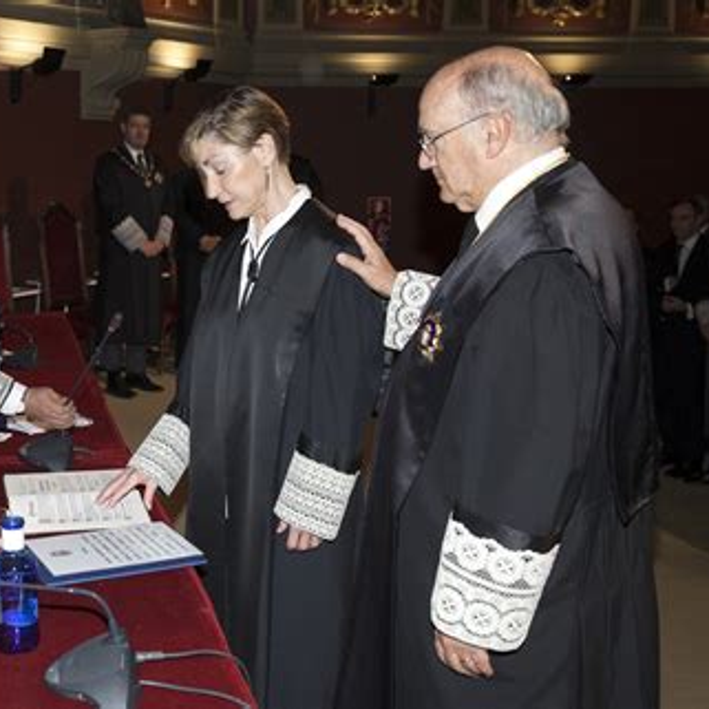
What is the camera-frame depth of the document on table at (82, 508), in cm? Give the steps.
Edges: (7, 507), (142, 498)
Actual size parallel to the image plane ≈ 28.6 cm
Size in the image = sqrt((142 - 7)^2 + (507 - 498)^2) = 135 px
Focal length ≈ 1170 px
Depth = focal length * actual size / size in the image = 1170 * 28.6 / 135 = 247.9 cm
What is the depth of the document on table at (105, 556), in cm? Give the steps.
Edges: (35, 565), (191, 543)
Actual size parallel to the image plane ≈ 28.9 cm
Size in the image = sqrt((191 - 35)^2 + (565 - 543)^2) = 158 px
Depth = focal length * actual size / size in the image = 1170 * 28.9 / 158 = 214.0 cm
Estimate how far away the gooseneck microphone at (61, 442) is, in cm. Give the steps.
Edges: (123, 315), (23, 460)
Actual size parallel to the image plane ≈ 42.5 cm
Size in the image = sqrt((123 - 23)^2 + (460 - 315)^2) = 176 px
Depth = focal length * actual size / size in the image = 1170 * 42.5 / 176 = 282.5 cm
